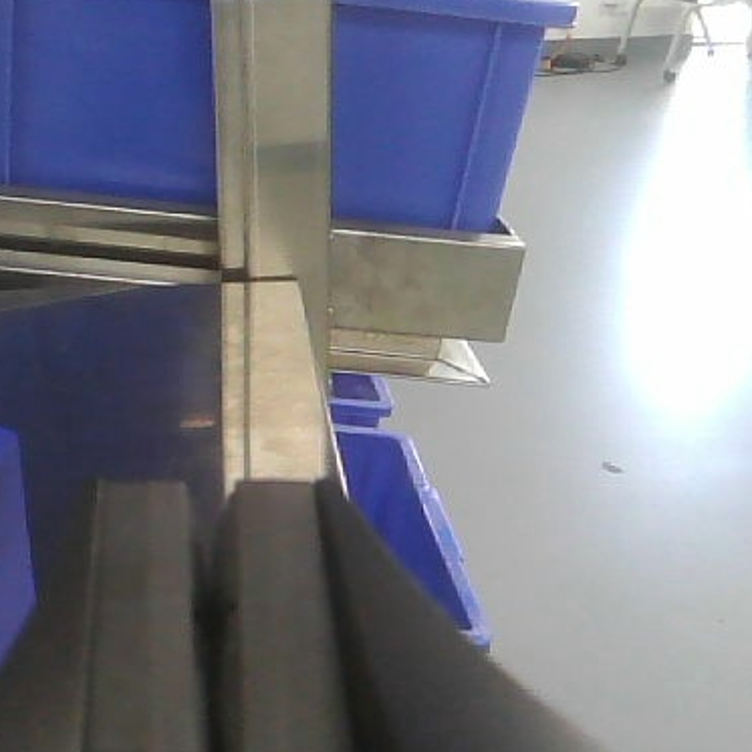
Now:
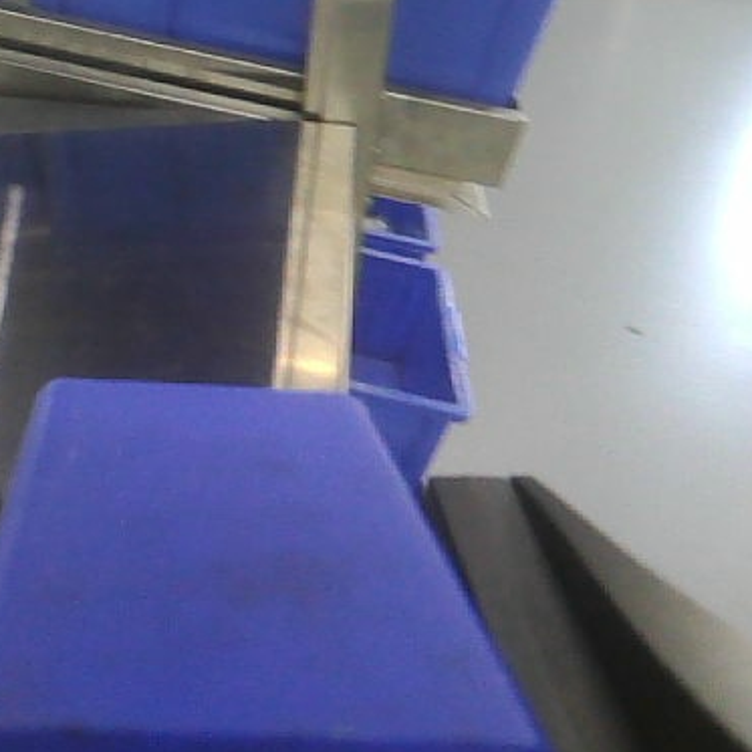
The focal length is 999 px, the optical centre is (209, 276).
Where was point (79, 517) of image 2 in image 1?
out of view
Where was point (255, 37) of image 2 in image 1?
[137, 174]
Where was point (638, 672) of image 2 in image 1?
on the gripper
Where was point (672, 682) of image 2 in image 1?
on the gripper
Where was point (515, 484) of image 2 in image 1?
on the gripper
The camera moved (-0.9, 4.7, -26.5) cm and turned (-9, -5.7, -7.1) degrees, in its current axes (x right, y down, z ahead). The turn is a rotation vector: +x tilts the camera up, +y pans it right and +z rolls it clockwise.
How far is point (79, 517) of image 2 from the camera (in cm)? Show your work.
Same point in image 1: out of view, so can't triangulate
Estimated depth ≈ 9.0 cm
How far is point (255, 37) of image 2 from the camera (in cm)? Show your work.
Same point in image 1: (137, 174)
Lens distortion: small
Corrected for the turn = (137, 174) rotated by (9, 5.7, 7.1) degrees = (259, 10)
Shift in y = 10 - 37 = -27 px
Pixels from centre = 10 - 276 = -266 px
Depth = (focal length * move down - pixels from centre * move ahead) / shift = (999 * 4.7 - (-266) * (-26.5)) / (-27) = (4695.3 - 7049) / (-27) = -2353.7 / (-27) = 87.2 cm
